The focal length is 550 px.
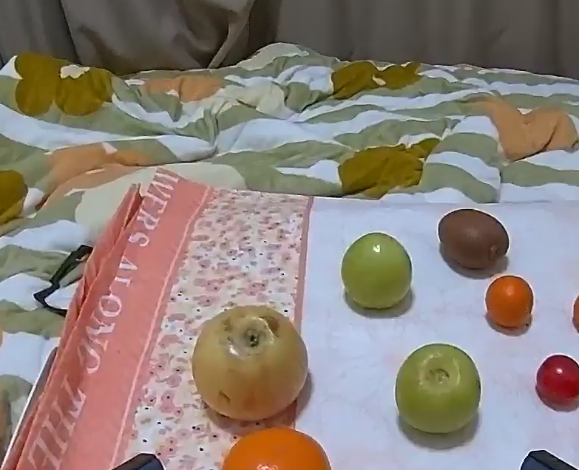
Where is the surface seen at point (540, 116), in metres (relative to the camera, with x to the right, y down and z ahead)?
(0.509, -0.264, 1.049)

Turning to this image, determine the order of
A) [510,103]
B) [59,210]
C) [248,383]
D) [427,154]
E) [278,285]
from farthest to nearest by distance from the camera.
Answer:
[510,103], [427,154], [59,210], [278,285], [248,383]

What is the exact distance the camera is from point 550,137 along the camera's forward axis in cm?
101.5

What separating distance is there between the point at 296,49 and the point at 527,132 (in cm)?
70.1

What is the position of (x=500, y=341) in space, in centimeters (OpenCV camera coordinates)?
(15.1, 7.3, 37.1)

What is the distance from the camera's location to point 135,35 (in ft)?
4.686

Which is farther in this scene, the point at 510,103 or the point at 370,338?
the point at 510,103

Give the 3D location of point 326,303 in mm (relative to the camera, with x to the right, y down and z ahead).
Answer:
(28, 52, 420)

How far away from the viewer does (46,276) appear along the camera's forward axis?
2.628ft

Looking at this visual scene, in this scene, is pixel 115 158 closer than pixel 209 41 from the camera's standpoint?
Yes

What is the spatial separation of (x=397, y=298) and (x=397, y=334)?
27 mm

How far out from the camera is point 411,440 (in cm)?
31.1

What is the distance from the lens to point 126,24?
1.408 metres

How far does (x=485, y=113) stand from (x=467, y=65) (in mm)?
454

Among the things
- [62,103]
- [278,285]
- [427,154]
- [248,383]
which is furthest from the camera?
[62,103]

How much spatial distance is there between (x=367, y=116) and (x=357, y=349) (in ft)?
2.661

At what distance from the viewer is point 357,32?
154.3 centimetres

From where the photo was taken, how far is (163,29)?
1.428 m

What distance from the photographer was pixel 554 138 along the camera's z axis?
39.94 inches

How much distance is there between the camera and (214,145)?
1.082m

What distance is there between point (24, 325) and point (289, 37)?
112.3 cm

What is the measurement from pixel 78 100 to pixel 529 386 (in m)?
1.061
